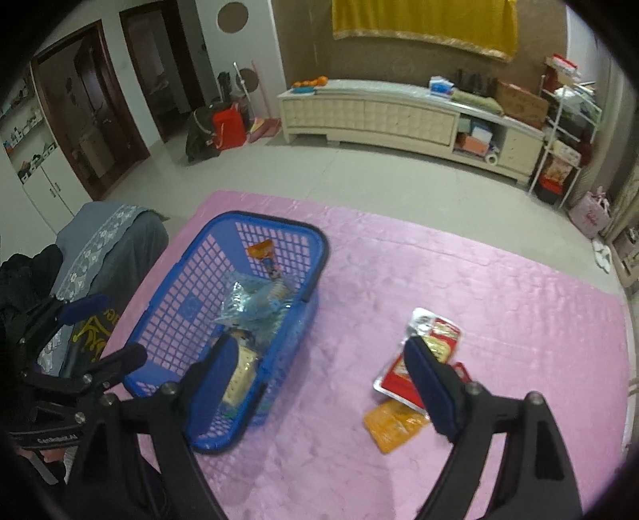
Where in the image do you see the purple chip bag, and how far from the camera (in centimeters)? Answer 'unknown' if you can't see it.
unknown
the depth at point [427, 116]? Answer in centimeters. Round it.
110 cm
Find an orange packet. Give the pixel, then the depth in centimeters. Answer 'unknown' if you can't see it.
[393, 425], 25 cm
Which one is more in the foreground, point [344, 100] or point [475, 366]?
point [475, 366]
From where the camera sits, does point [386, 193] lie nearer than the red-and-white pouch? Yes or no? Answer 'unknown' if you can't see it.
no
